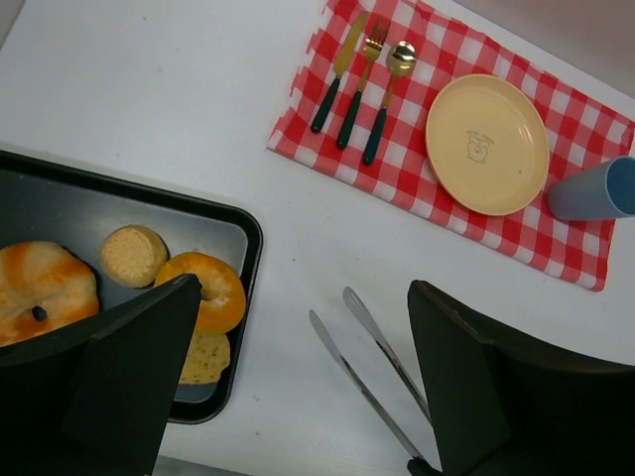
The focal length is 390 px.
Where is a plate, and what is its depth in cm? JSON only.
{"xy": [486, 134], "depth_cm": 55.2}
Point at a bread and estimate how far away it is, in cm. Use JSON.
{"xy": [133, 253], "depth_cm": 39.6}
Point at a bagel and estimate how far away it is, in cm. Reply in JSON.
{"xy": [47, 287], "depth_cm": 36.9}
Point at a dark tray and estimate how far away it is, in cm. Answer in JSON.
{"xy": [69, 207], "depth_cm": 41.9}
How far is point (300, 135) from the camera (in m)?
0.483
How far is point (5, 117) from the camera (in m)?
0.413
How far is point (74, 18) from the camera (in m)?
0.440
